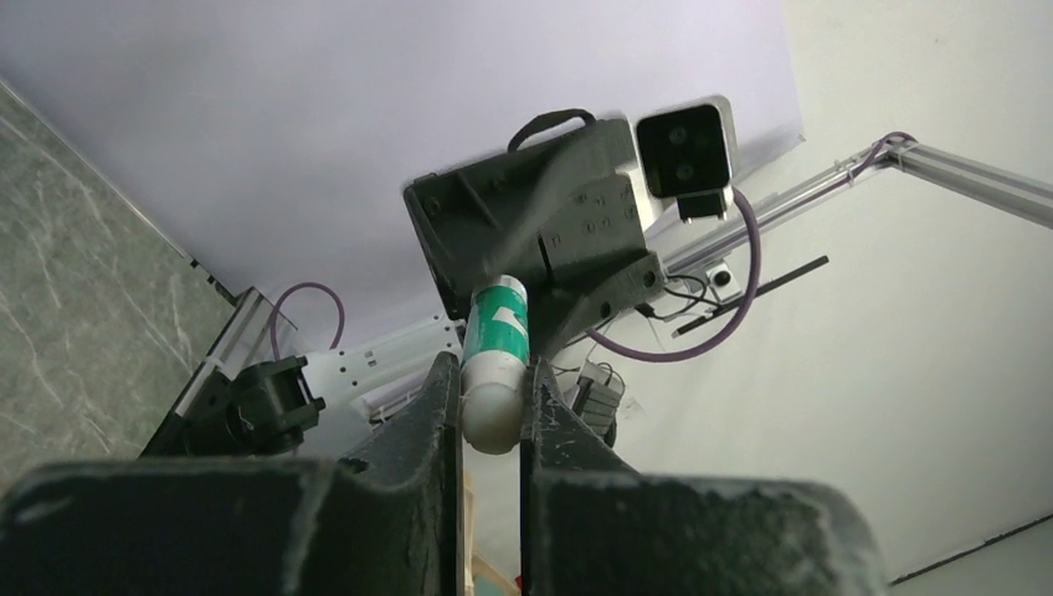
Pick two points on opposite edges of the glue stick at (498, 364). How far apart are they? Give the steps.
True size ≈ 1.6 cm
Edge pixels: (463, 361), (526, 367)
Apparent size = √((526 - 463)² + (367 - 361)²) = 63 px
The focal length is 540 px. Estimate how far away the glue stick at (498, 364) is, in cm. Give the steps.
Depth = focal length × true size / apparent size = 540 × 1.6 / 63 = 13.7 cm
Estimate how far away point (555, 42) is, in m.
0.699
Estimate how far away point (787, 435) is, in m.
1.413
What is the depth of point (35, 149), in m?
0.573
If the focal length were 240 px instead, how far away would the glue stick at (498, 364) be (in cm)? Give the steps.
Depth = focal length × true size / apparent size = 240 × 1.6 / 63 = 6.1 cm
